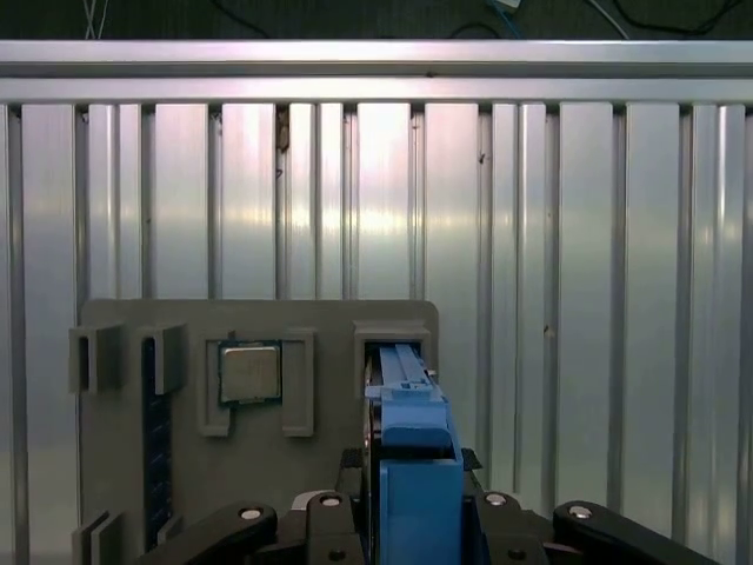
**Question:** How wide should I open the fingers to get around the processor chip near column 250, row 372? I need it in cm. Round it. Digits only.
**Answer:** 3

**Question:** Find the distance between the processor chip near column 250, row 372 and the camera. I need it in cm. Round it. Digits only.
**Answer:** 26

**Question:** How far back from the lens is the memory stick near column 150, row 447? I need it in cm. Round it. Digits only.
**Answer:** 25

